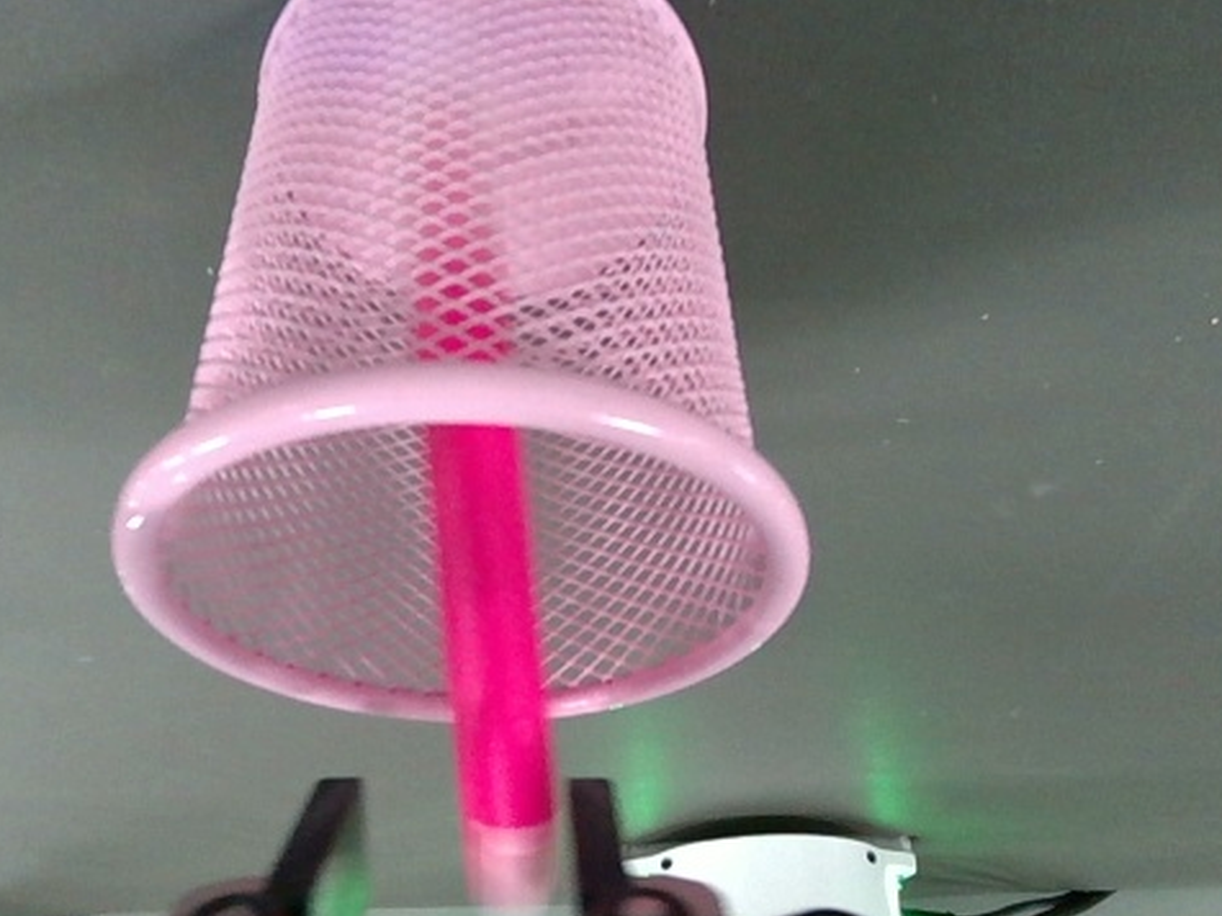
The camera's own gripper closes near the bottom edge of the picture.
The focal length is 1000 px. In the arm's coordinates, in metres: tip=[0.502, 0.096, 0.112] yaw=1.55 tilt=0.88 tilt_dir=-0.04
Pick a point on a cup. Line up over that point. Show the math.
Cup: pixel (469, 312)
Going straight down, the gripper lands at: (490, 339)
Error right in the picture ≈ 0.004 m
Error up in the picture ≈ 0.090 m
Picture right, in the arm's axes = (cos(yaw), sin(yaw)) = (cos(1.55), sin(1.55)) = (0.021, 1.000)
Picture up, in the arm's axes = (-sin(yaw), cos(yaw)) = (-1.000, 0.021)
Move = error right · picture right + error up · picture up = 0.004 · (0.021, 1.000) + 0.090 · (-1.000, 0.021) = (-0.090, 0.006) m
New position = tip + move = (0.502, 0.096) + (-0.090, 0.006) = (0.412, 0.102) m
Distance to move = √((-0.090)² + 0.006²) = 0.090 m
Lined up before the move (within 0.02 m)? 0.090 ≥ 0.02, so no
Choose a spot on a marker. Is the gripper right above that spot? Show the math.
Marker: pixel (490, 647)
Going straight down, the gripper lands at: (490, 339)
Error right in the picture ≈ 0.005 m
Error up in the picture ≈ 0.053 m (measured in the arm's xy plane; from this camera angle, the point appears below the landing spot)
Picture right, in the arm's axes = (cos(yaw), sin(yaw)) = (cos(1.55), sin(1.55)) = (0.021, 1.000)
Picture up, in the arm's axes = (-sin(yaw), cos(yaw)) = (-1.000, 0.021)
Move = error right · picture right + error up · picture up = 0.005 · (0.021, 1.000) + 0.053 · (-1.000, 0.021) = (-0.053, 0.006) m
New position = tip + move = (0.502, 0.096) + (-0.053, 0.006) = (0.449, 0.102) m
Distance to move = √((-0.053)² + 0.006²) = 0.053 m
Lined up (within 0.02 m)? 0.053 ≥ 0.02, so no
